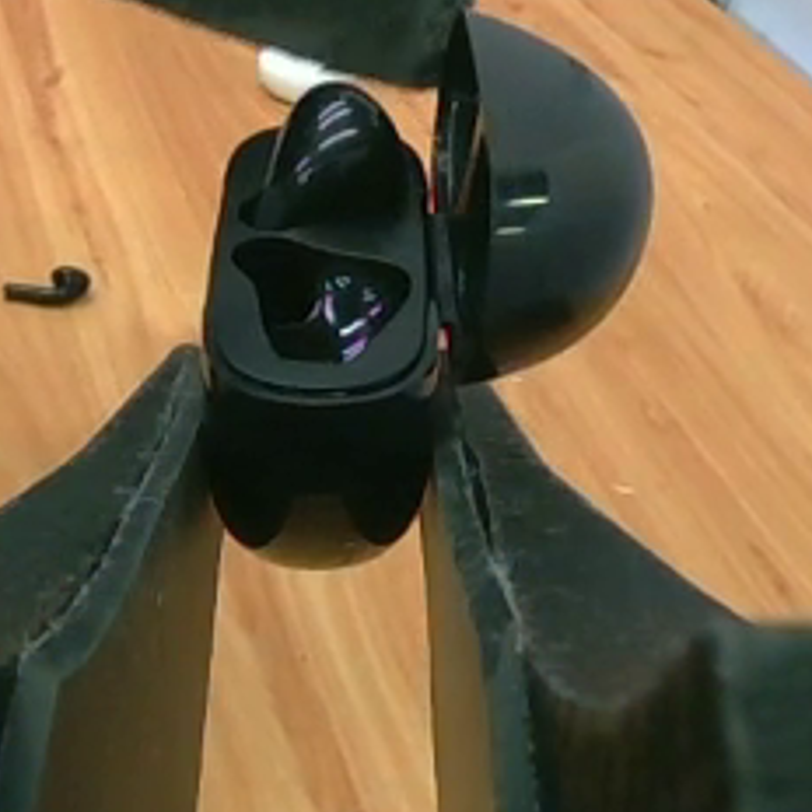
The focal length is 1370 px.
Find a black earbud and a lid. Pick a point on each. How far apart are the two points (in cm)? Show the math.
Black earbud: pixel (344, 159), depth ~ 12.9 cm
Lid: pixel (540, 152), depth ~ 11.5 cm
Offset across the image ~ 1.7 cm
Depth offset = 12.9 - 11.5 = 1.4 cm
Straight-line distance = sqrt(offset across the image**2 + depth offset**2) = sqrt(1.7**2 + 1.4**2) = 2.2 cm
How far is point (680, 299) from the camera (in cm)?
60.3
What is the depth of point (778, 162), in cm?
73.3
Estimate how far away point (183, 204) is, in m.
0.60
